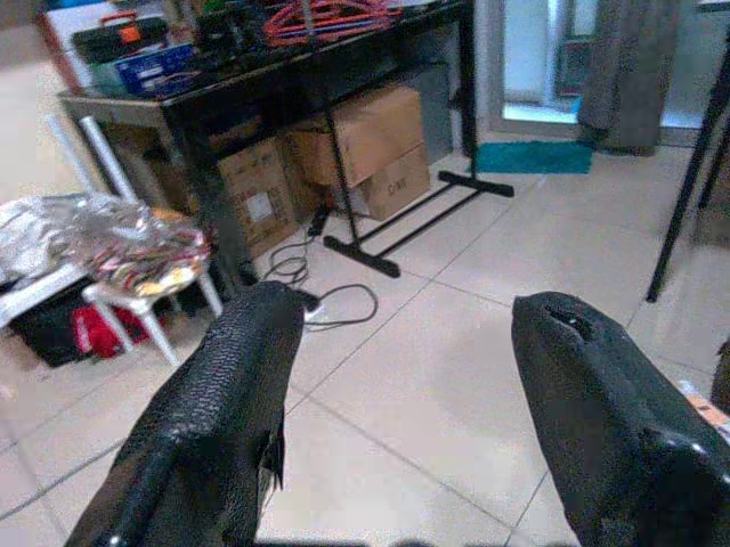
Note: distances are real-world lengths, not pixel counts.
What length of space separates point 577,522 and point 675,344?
120.9 centimetres

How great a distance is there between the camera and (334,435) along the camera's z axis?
1.04m

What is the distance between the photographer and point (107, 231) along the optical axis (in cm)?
109.0

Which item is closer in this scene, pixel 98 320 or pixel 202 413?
pixel 202 413

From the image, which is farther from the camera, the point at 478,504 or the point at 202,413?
the point at 478,504

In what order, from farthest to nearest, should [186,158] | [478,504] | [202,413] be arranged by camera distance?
[186,158] → [478,504] → [202,413]

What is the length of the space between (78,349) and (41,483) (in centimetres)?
42.0

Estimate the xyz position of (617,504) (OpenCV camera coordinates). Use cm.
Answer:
(3.4, 3.3, 6.6)

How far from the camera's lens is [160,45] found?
4.574 feet

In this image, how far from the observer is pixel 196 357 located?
7.2 centimetres

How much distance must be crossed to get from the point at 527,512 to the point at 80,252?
3.898ft

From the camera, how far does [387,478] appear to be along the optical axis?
3.112 ft

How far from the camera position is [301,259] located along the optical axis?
5.360 feet

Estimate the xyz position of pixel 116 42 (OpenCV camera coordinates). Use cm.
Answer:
(-73.7, -65.8, 132.7)

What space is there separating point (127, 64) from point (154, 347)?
2.650ft

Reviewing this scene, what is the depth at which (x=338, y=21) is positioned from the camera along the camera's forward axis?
1213 mm

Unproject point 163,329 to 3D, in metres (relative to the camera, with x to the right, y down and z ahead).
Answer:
(-0.652, 0.182, 1.443)

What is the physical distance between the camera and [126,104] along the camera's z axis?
44.61 inches

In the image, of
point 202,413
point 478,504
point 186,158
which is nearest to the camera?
point 202,413

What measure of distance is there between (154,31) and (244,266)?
74.2 centimetres

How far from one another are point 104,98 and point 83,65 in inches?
11.31

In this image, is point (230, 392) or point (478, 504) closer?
point (230, 392)

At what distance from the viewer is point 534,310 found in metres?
0.09
